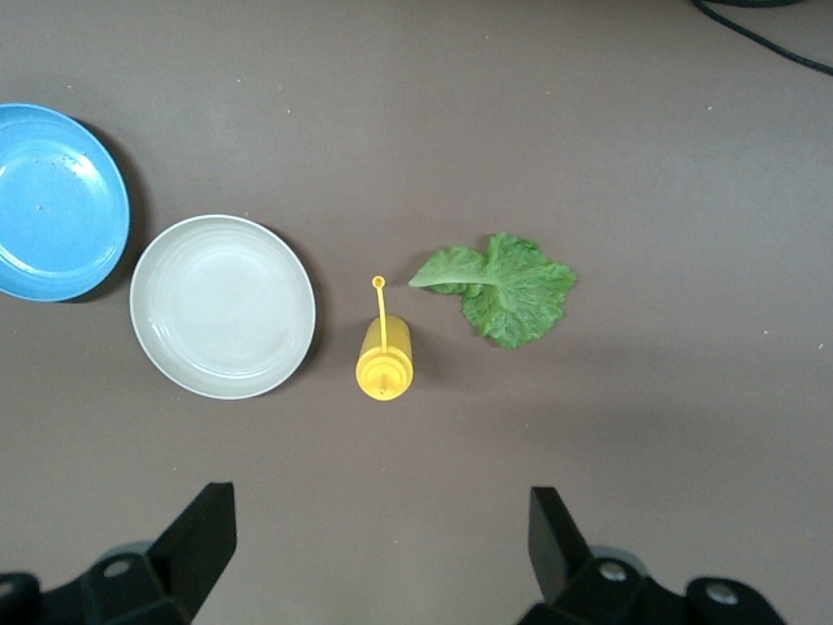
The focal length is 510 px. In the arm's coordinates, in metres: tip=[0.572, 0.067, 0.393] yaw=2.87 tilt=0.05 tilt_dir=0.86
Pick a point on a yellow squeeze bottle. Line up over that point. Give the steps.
Yellow squeeze bottle: at (385, 365)
Spot straight below the gripper: (413, 312)
Error right in the image ≈ -0.019 m
Error up in the image ≈ -0.020 m
Image right, in the arm's axes = (cos(yaw), sin(yaw)) = (cos(2.87), sin(2.87)) = (-0.963, 0.268)
Image up, in the arm's axes = (-sin(yaw), cos(yaw)) = (-0.268, -0.963)
Move = error right × image right + error up × image up = -0.019 × (-0.963, 0.268) + (-0.020) × (-0.268, -0.963) = (0.024, 0.014) m
Goal = tip + move = (0.572, 0.067) + (0.024, 0.014) = (0.596, 0.081) m
Distance to move = √(0.024² + 0.014²) = 0.028 m
Lined up before the move (within 0.02 m)? 0.028 ≥ 0.02, so no
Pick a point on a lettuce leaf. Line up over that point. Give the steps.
Lettuce leaf: at (510, 287)
Spot straight below the gripper: (413, 312)
Error right in the image ≈ 0.103 m
Error up in the image ≈ 0.029 m
Image right, in the arm's axes = (cos(yaw), sin(yaw)) = (cos(2.87), sin(2.87)) = (-0.963, 0.268)
Image up, in the arm's axes = (-sin(yaw), cos(yaw)) = (-0.268, -0.963)
Move = error right × image right + error up × image up = 0.103 × (-0.963, 0.268) + 0.029 × (-0.268, -0.963) = (-0.107, 0.000) m
Goal = tip + move = (0.572, 0.067) + (-0.107, 0.000) = (0.465, 0.067) m
Distance to move = √((-0.107)² + 0.000²) = 0.107 m
Lined up before the move (within 0.02 m)? 0.107 ≥ 0.02, so no
